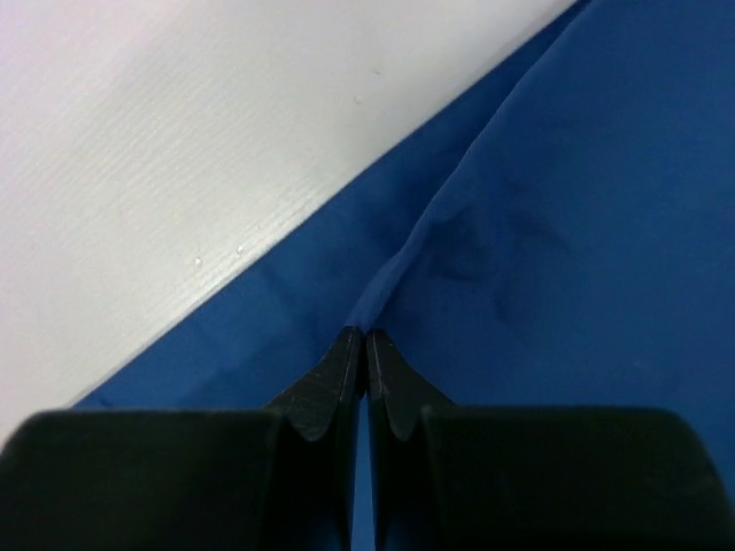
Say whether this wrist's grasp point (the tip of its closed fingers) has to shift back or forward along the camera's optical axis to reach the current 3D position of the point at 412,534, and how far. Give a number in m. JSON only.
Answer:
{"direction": "back", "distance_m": 0.102}

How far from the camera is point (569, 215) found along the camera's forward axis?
16.6cm

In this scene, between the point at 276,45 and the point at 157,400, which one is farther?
the point at 157,400

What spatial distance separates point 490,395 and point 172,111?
0.551ft

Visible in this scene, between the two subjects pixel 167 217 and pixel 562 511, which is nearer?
pixel 562 511

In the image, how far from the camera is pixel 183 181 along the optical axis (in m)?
0.18

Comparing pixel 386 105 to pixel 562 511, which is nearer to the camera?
pixel 562 511

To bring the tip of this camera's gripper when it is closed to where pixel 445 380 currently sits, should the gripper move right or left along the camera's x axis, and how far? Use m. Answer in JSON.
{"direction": "right", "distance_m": 0.034}

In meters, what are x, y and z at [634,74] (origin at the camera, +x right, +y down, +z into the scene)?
(0.095, -0.070, 0.157)

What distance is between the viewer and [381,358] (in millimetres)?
110

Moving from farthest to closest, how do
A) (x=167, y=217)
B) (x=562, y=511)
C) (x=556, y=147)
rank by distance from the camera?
(x=167, y=217), (x=556, y=147), (x=562, y=511)

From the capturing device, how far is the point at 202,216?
7.25 inches

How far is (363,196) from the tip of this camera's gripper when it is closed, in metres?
0.06

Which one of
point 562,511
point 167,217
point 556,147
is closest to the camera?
point 562,511

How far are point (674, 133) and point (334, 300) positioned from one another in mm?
138

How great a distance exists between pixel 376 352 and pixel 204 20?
0.15 m

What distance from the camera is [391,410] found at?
7.8 cm

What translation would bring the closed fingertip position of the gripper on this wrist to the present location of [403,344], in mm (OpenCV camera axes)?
(18, 9, 27)

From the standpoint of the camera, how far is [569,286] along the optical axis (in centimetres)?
17.0

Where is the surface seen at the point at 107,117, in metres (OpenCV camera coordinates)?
(-0.104, -0.063, 0.180)

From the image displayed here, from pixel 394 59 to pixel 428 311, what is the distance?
3.83 inches

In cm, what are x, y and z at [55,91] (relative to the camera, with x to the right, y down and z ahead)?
(-12.4, -7.3, 17.9)

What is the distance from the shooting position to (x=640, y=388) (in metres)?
0.17

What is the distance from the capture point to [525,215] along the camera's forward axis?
16.7 cm

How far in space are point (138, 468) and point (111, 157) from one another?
185 millimetres

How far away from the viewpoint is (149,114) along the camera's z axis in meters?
0.18

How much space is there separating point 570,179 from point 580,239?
22 mm
